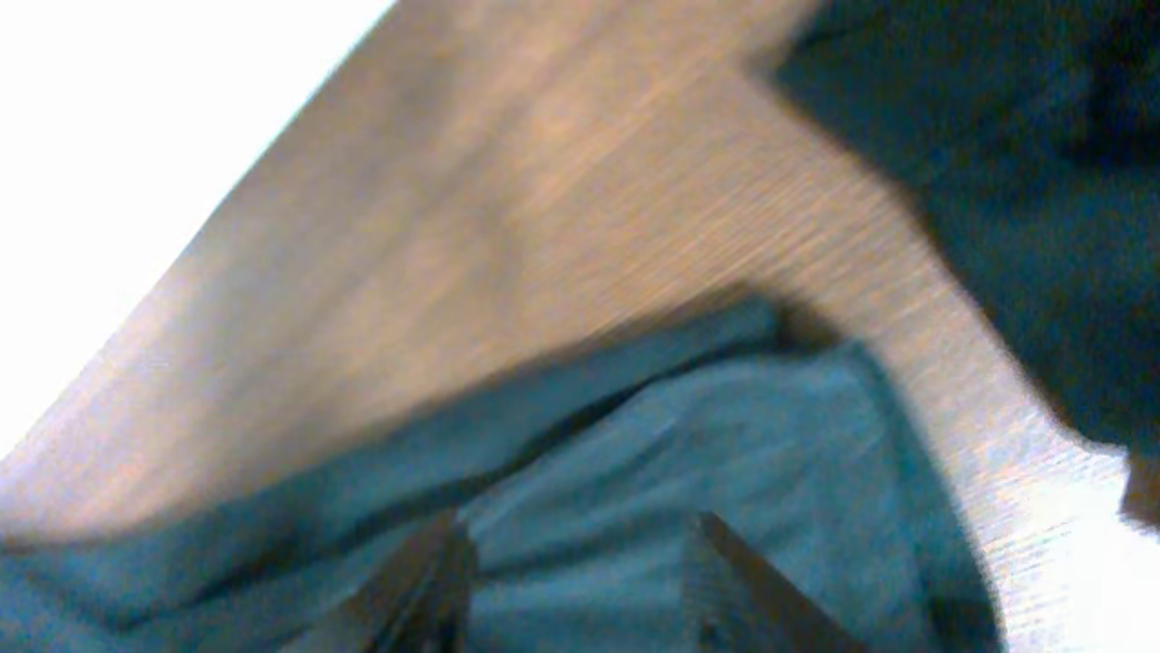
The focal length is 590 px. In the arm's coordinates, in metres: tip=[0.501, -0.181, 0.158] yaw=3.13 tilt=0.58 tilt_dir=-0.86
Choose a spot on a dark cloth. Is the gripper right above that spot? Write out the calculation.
Dark cloth: pixel (992, 93)
Where the gripper would land: (729, 411)
Error right in the picture ≈ 0.088 m
Error up in the picture ≈ 0.114 m
Picture right, in the arm's axes = (cos(yaw), sin(yaw)) = (cos(3.13), sin(3.13)) = (-1.000, 0.012)
Picture up, in the arm's axes = (-sin(yaw), cos(yaw)) = (-0.012, -1.000)
Move = error right * picture right + error up * picture up = 0.088 * (-1.000, 0.012) + 0.114 * (-0.012, -1.000) = (-0.089, -0.113) m
New position = tip + move = (0.501, -0.181) + (-0.089, -0.113) = (0.412, -0.294) m
Length of the move = sqrt((-0.089)^2 + (-0.113)^2) = 0.144 m
Lined up (within 0.02 m)? 0.144 >= 0.02, so no
